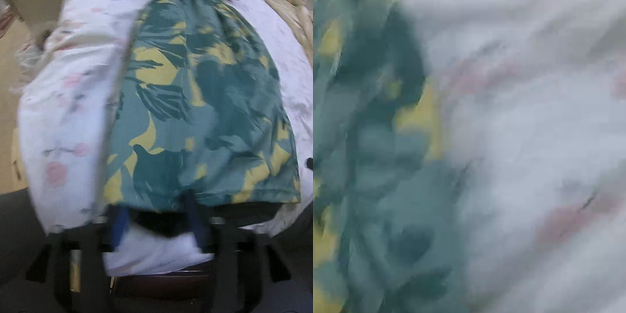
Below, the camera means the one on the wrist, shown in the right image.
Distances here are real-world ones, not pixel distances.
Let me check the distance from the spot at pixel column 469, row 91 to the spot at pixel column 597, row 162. Roughly 80 mm.
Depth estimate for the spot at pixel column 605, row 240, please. The camera is 142 mm from the spot at pixel column 605, row 240.
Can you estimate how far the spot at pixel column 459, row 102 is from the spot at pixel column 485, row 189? Approximately 53 mm.
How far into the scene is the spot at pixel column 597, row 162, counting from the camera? The spot at pixel column 597, row 162 sits about 153 mm away.
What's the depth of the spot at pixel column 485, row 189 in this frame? Somewhere near 173 mm.
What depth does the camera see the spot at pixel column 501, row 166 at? Estimated at 173 mm.
